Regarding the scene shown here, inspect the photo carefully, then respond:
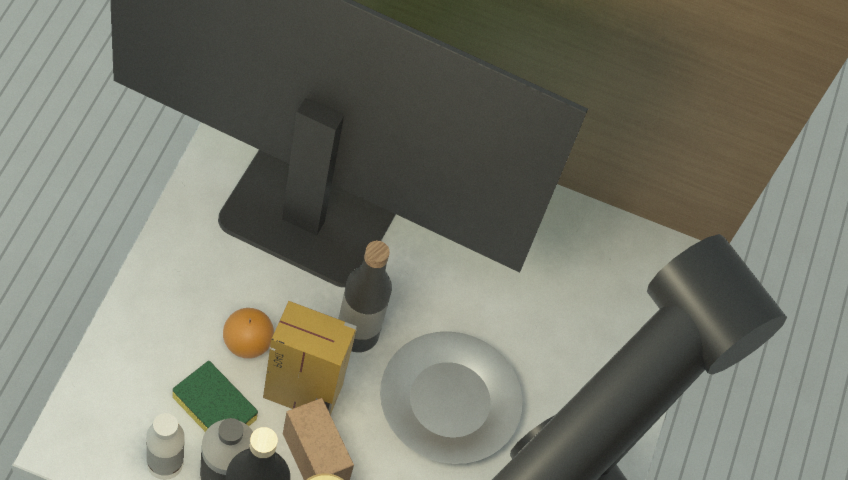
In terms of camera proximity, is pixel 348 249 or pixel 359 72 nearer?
pixel 359 72

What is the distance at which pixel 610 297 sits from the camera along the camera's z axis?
2261mm

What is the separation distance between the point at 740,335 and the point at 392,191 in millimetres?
595

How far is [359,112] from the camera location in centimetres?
199.2

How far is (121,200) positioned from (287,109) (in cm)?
103.7

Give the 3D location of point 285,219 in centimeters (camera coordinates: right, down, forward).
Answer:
(-19.5, -2.9, 223.0)

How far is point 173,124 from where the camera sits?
3111mm

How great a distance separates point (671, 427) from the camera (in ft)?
9.653

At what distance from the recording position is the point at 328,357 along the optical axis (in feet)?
6.402

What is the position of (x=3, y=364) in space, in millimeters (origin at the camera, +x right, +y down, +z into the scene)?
(-747, 221, 2811)

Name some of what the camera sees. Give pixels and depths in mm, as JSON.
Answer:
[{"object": "box", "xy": [316, 441], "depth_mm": 2005}, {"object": "monitor", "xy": [351, 125], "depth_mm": 2022}]

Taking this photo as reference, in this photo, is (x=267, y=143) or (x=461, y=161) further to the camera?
(x=267, y=143)

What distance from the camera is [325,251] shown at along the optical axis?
7.278 feet

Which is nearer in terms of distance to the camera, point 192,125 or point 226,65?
point 226,65

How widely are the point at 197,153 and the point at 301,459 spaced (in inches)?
19.89

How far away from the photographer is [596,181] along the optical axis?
230.3 cm

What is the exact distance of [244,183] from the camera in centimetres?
225.4

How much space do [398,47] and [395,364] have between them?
0.490 metres
